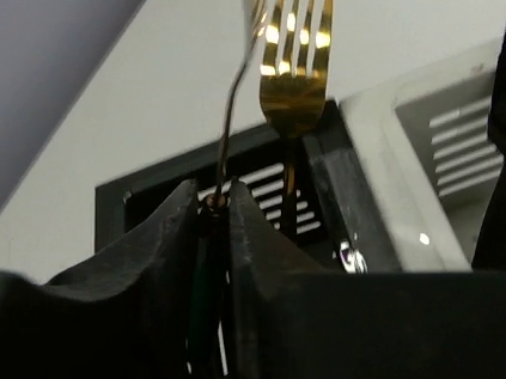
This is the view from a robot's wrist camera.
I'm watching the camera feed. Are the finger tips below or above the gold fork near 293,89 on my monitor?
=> In the picture, the finger tips are below the gold fork near 293,89.
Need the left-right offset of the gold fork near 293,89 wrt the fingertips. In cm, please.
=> Maybe 2.7cm to the right.
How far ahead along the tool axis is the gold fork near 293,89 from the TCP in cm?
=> It's 3.4cm.
